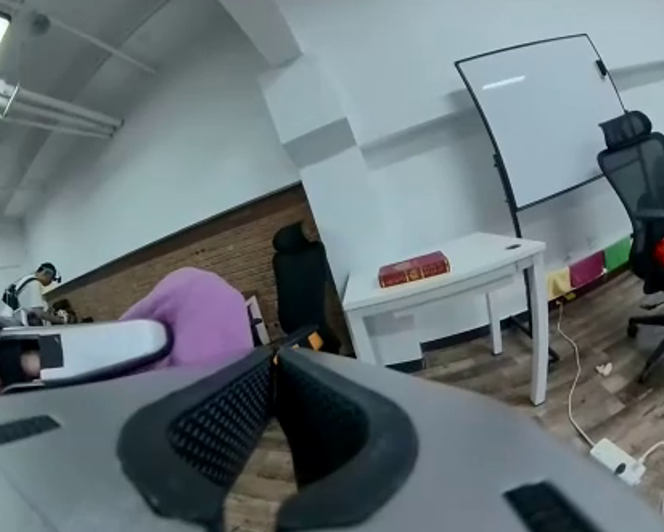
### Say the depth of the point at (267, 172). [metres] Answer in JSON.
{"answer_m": 1.52}

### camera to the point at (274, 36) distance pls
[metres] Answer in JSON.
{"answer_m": 0.92}

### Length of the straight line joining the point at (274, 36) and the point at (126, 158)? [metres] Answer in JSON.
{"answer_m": 1.86}

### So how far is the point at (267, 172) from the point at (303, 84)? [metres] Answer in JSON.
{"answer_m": 0.62}

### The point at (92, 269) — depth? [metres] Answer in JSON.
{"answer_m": 1.97}

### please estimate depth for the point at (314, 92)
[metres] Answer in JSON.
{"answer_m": 1.18}

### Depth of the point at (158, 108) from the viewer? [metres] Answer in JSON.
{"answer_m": 1.51}

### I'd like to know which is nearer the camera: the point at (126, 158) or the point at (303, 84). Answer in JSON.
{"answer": "point at (303, 84)"}

